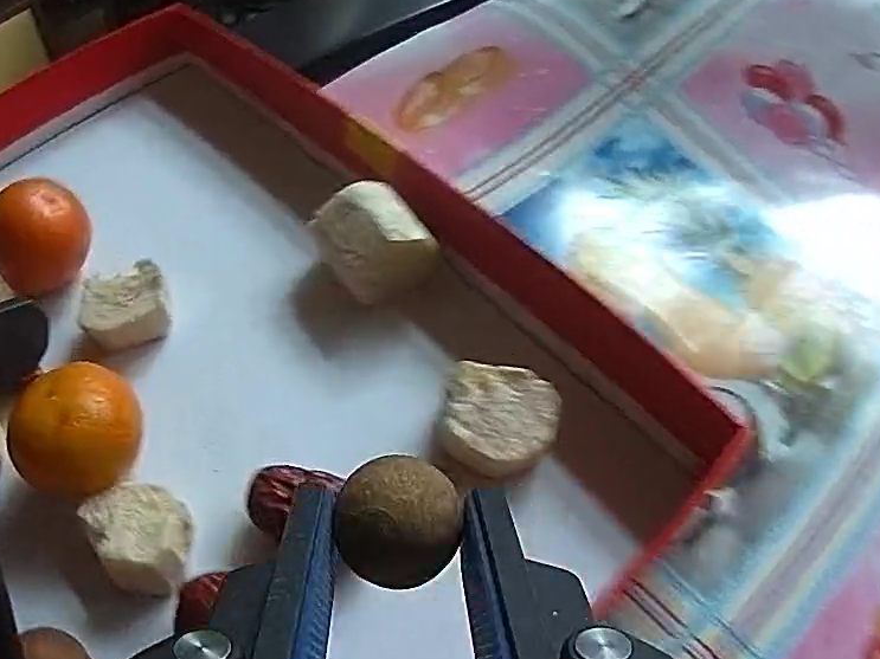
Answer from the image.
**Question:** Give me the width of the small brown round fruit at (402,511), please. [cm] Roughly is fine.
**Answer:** Something like 2 cm.

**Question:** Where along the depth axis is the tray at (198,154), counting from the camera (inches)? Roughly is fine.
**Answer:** 10 in.

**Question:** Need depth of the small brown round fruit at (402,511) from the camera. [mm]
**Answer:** 109 mm or so.

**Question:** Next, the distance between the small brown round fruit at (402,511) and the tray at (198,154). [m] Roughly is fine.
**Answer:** The distance is about 0.18 m.

